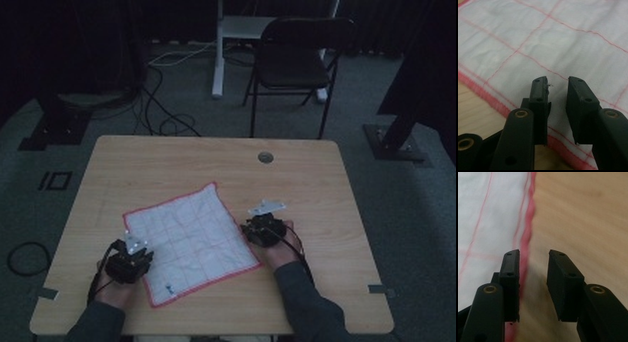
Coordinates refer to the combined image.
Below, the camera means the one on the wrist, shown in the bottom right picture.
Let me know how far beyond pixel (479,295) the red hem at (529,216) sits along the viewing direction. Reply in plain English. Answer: The additional distance from the camera to the red hem at (529,216), beyond pixel (479,295), is 80 mm.
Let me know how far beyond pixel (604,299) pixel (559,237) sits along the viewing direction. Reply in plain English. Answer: The additional distance from the camera to pixel (559,237), beyond pixel (604,299), is 70 mm.
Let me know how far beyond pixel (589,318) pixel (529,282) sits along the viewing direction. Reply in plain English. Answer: The additional distance from the camera to pixel (529,282), beyond pixel (589,318), is 49 mm.
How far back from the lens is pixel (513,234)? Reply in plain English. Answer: Looking through the camera, pixel (513,234) is about 133 mm away.
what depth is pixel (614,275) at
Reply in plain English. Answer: Pixel (614,275) is at a depth of 129 mm.
